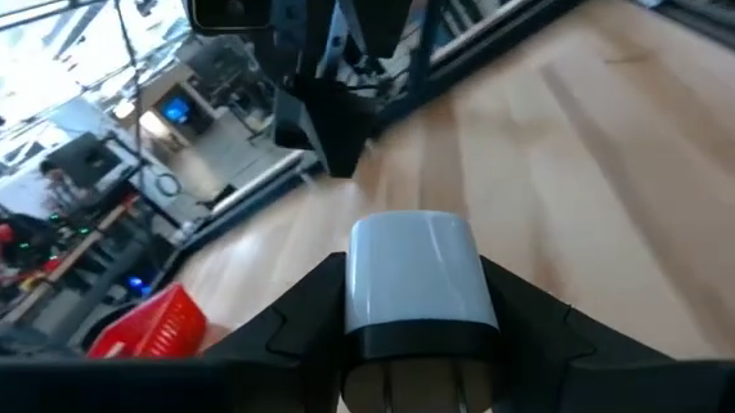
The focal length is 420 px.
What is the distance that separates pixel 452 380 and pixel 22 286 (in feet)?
13.108

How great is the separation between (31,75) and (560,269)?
4.665 m

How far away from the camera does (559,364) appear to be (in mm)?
60

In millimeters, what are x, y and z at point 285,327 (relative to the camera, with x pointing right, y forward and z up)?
(-13, 68, -20)

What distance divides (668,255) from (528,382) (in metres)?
0.157

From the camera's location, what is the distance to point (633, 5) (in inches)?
14.64

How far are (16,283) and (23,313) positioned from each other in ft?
0.756

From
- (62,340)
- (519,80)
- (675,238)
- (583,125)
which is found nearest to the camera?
(675,238)

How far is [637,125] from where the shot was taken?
0.257 metres

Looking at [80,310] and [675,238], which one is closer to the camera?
[675,238]

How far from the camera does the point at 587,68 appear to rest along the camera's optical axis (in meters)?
0.345

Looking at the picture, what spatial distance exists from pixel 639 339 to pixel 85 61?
187.10 inches

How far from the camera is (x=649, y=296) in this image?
17.8 cm

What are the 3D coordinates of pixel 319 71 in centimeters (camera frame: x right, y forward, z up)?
(-2.7, 23.7, 7.7)

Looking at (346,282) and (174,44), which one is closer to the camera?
(346,282)

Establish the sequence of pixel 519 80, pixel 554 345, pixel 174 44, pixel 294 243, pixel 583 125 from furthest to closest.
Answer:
pixel 174 44 → pixel 294 243 → pixel 519 80 → pixel 583 125 → pixel 554 345

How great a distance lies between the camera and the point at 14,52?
139.04 inches

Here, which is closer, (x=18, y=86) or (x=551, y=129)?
(x=551, y=129)

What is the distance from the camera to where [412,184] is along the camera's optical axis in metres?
0.399

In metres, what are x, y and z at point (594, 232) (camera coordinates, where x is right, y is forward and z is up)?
(0.121, 0.221, -0.014)

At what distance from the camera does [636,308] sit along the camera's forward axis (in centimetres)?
17.7

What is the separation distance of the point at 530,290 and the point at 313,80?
190 mm

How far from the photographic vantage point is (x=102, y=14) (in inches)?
150.98
